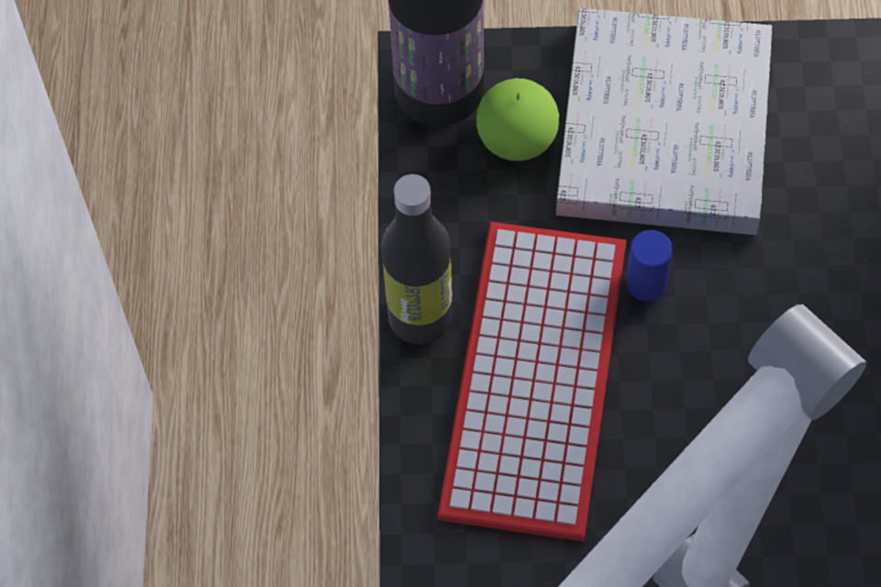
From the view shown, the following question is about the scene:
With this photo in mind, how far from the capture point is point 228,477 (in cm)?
277.0

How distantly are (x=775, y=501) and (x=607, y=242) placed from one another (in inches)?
11.52

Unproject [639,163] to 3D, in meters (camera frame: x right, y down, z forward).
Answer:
(0.189, -0.123, 1.921)

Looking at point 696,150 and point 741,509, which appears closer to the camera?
point 741,509

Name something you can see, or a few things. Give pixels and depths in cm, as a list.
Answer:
- cylinder [649, 265]: 182.8 cm
- box [666, 121]: 194.2 cm

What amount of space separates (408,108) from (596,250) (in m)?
0.24

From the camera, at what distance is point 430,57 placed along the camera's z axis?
1878 millimetres

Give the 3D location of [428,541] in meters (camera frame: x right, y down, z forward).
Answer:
(-0.011, 0.219, 1.784)

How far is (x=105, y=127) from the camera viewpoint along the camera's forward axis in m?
3.04

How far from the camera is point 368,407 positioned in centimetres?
281.4

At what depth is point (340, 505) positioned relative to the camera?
274.7 centimetres

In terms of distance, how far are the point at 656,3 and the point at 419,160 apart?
124.8 centimetres

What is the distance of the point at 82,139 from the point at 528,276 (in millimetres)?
1313

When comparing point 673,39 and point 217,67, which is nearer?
point 673,39

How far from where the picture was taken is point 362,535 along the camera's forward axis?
8.946ft

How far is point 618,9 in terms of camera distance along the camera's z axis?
10.223 feet

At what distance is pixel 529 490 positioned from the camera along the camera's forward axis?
178.6cm

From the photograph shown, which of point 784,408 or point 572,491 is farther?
point 572,491
